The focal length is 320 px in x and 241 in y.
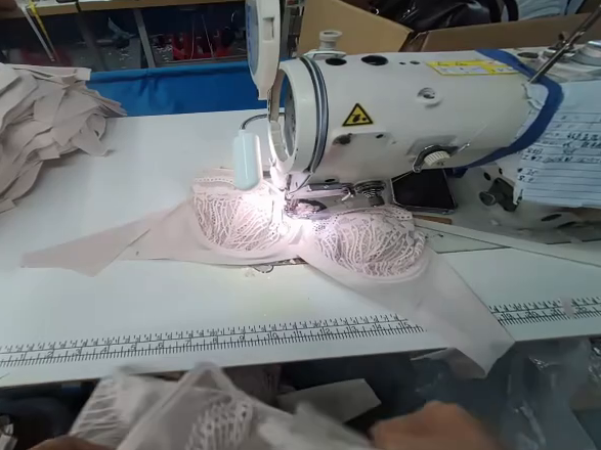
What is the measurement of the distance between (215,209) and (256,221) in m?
0.059

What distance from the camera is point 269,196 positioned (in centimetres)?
42.9

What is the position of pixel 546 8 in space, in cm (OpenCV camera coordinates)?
(43.2, -52.4, 65.4)

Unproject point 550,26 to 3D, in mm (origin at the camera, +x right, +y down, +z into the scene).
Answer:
(330, -362, 497)

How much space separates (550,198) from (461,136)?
0.115 metres

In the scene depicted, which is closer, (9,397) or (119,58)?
(9,397)

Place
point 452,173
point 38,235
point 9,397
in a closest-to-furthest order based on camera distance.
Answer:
point 38,235 < point 452,173 < point 9,397

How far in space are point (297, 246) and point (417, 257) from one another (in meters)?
0.129

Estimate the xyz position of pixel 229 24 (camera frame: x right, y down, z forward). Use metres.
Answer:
(-0.322, -1.245, 1.366)

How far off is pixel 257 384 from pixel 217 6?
1.974m

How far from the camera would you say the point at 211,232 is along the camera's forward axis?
1.263 ft

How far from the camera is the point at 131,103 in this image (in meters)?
0.716

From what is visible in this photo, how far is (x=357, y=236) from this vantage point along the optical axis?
392 mm

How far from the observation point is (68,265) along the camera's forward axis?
1.078 feet

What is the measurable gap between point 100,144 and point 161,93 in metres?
0.361

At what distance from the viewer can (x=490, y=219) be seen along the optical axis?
0.473 m

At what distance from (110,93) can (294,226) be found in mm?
692

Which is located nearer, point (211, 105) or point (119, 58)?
point (211, 105)

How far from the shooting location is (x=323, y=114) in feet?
0.710

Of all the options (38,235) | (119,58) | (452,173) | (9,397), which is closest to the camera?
(38,235)

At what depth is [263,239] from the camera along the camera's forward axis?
0.387 metres

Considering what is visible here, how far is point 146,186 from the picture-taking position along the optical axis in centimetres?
42.8
